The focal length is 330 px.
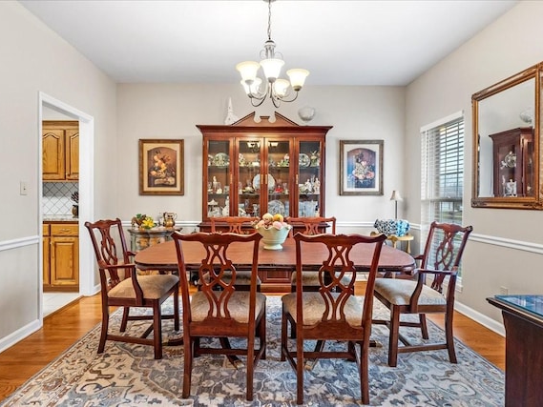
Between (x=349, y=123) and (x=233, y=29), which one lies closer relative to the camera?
(x=233, y=29)

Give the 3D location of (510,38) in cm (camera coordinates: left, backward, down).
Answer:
(-197, -280, -137)

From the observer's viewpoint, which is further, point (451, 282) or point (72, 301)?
point (72, 301)

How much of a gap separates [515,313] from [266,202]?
3227 millimetres

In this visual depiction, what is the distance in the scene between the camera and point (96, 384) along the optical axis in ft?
6.56

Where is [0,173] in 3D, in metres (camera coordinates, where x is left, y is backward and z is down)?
(2.04, -2.41, -0.22)

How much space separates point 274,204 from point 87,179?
7.38ft

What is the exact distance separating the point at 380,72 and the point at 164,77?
275 cm

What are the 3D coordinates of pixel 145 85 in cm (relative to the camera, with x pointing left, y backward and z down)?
(173, -448, -163)

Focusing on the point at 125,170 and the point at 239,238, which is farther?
the point at 125,170

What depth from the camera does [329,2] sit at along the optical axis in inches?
102

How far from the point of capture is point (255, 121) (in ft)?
13.7

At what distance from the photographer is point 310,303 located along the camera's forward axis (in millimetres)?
2011

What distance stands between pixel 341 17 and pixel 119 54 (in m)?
2.37

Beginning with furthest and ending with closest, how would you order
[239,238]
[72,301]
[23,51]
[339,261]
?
[72,301], [23,51], [339,261], [239,238]

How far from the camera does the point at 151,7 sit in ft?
8.65

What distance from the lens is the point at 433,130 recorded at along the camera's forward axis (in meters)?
4.06

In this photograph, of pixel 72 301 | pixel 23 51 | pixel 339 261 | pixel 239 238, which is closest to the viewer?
pixel 239 238

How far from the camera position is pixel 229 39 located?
322 centimetres

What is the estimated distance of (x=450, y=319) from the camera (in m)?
2.28

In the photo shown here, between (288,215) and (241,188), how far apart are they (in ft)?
2.30

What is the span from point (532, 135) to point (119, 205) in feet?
14.9

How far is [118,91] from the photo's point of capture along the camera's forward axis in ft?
14.7
